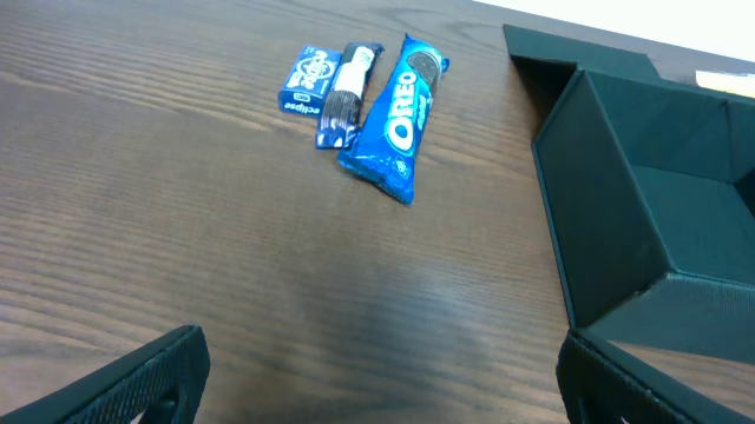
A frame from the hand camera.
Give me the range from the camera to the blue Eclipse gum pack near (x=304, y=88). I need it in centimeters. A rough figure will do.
31 cm.
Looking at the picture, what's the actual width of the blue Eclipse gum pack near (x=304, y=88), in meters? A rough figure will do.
0.04 m.
